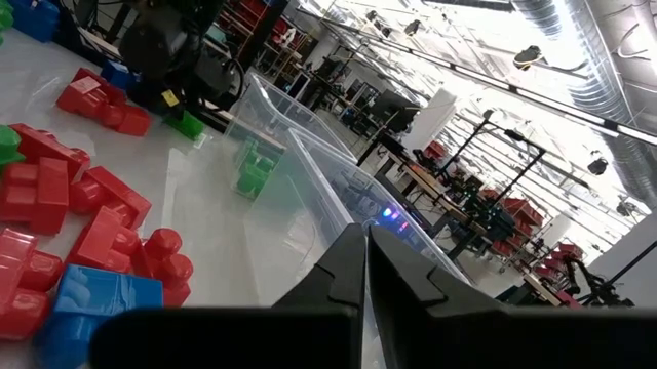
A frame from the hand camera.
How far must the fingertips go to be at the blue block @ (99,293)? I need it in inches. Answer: Close to 7.7 inches.
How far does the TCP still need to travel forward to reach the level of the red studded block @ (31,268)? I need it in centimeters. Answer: 7.8 centimeters forward.
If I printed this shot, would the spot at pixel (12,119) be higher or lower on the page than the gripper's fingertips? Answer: The spot at pixel (12,119) is higher in the shot.
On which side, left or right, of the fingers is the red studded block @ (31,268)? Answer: Left.
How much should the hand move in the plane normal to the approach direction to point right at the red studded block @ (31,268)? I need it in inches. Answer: You'd move 7.7 inches left and 2.6 inches down.
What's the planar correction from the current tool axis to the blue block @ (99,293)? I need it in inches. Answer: Move the gripper 6.2 inches left and 3.4 inches down.
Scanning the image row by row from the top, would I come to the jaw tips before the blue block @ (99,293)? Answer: Yes.
